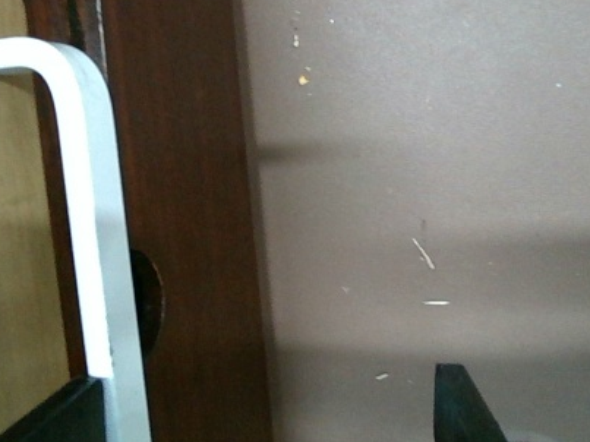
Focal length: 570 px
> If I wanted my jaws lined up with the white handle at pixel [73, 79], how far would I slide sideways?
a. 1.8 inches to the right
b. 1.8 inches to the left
b
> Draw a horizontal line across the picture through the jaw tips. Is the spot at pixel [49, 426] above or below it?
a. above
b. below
b
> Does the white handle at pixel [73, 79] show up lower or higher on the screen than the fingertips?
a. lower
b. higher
b
